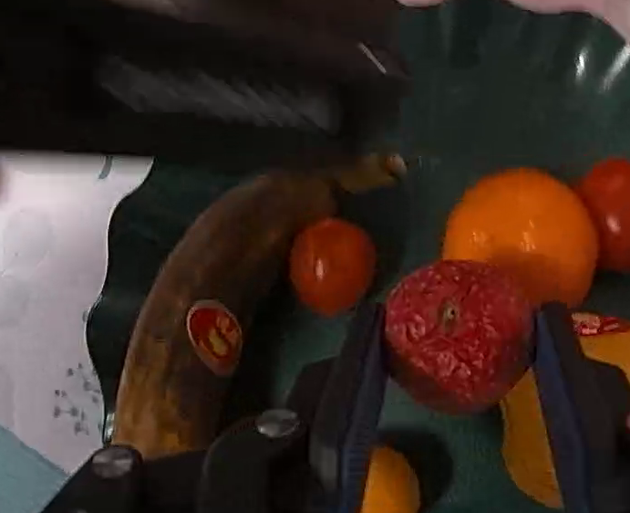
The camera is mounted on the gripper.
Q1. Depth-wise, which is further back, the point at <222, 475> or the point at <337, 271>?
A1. The point at <337, 271>.

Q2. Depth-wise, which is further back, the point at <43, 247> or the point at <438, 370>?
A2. The point at <43, 247>.

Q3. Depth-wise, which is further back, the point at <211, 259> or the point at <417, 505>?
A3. The point at <211, 259>.

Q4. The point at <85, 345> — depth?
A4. Roughly 23.2 cm from the viewpoint.

